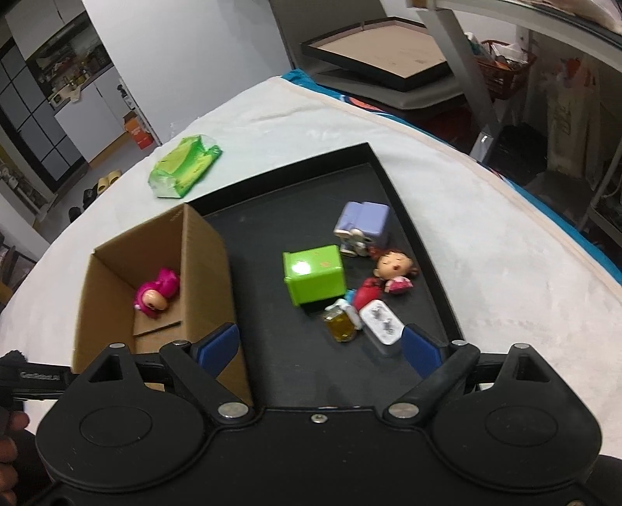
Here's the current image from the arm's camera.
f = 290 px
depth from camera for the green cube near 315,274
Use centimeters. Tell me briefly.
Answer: Depth: 24.2 cm.
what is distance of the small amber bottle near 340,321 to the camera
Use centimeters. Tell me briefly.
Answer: 24.0 cm, roughly.
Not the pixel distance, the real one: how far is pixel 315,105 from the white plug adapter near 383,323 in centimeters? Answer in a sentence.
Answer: I'd say 45.1 cm.
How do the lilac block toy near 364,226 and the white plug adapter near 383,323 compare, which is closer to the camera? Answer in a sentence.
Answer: The closer one is the white plug adapter.
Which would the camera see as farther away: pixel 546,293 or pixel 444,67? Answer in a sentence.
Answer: I think pixel 444,67.
